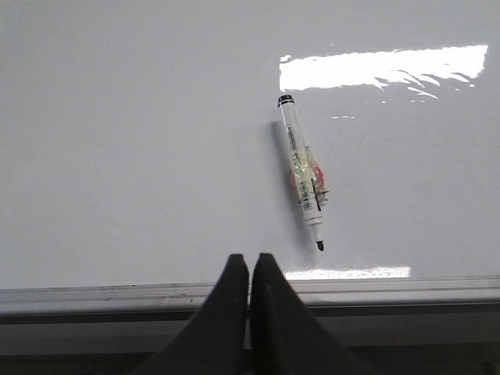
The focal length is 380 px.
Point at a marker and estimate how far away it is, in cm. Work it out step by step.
Location: (306, 175)
Edge pixels: (278, 99), (322, 221)
Size in pixels = sqrt((322 - 278)^2 + (221 - 99)^2) = 130 px
Real size: about 11.3 cm
Distance from the camera = focal length * real size / size in pixels = 380 * 11.3 / 130 = 33.0 cm
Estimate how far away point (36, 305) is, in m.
0.304
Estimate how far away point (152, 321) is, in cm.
31.0
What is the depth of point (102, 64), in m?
0.373
